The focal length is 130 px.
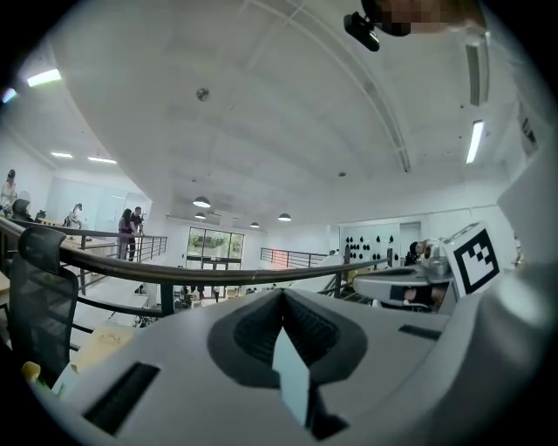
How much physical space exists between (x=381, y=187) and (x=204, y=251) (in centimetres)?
804.1

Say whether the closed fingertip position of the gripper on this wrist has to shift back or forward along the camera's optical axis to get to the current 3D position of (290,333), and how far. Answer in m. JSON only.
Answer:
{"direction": "back", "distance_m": 0.024}

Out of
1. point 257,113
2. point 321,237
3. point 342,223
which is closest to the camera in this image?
point 257,113

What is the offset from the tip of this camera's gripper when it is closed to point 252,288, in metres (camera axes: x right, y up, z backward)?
(-1.524, -3.649, -6.797)

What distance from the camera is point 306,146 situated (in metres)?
2.913

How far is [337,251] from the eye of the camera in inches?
215.72

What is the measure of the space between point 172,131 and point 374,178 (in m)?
5.778

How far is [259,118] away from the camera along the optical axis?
7.212 feet

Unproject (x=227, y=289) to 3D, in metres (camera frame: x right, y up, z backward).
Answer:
(-3.035, -3.868, -6.898)

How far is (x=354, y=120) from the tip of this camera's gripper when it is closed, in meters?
3.082

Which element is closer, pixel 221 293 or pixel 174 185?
pixel 174 185

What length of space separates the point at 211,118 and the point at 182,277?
10.234 feet

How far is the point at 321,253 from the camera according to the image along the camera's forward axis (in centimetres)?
493.5

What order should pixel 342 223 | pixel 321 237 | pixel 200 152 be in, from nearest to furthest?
pixel 200 152 < pixel 342 223 < pixel 321 237

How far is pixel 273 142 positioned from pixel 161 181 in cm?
451.6

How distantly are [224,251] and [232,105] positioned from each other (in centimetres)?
652.6

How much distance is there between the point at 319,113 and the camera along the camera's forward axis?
196.6 centimetres

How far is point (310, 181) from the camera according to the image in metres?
4.473

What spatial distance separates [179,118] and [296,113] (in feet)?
8.305

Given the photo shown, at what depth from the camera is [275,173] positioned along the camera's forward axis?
420.1cm

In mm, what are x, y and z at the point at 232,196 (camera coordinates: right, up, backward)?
(-2185, 1268, -5865)

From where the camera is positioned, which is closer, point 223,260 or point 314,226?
point 314,226

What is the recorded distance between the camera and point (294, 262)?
585.2cm

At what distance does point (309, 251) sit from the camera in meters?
5.411

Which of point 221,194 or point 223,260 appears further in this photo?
point 223,260

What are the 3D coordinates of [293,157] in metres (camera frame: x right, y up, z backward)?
(0.385, 1.812, -3.342)

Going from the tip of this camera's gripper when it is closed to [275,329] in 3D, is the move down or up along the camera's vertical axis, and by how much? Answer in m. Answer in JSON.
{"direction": "down", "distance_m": 0.032}
